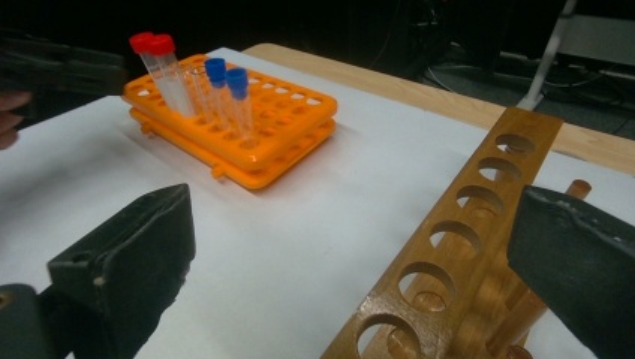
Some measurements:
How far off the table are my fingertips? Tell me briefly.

The drop is 13.1 centimeters.

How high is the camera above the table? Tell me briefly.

The camera is at 21.2 centimeters.

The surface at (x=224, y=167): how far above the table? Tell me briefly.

Its height is 2.0 centimeters.

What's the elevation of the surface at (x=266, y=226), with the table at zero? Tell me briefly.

Its height is 0.0 centimeters.

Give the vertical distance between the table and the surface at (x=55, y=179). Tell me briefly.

It's 0.0 centimeters up.

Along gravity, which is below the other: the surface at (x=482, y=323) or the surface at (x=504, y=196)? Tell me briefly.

It's the surface at (x=482, y=323).

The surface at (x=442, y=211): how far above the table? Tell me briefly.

Its height is 8.6 centimeters.

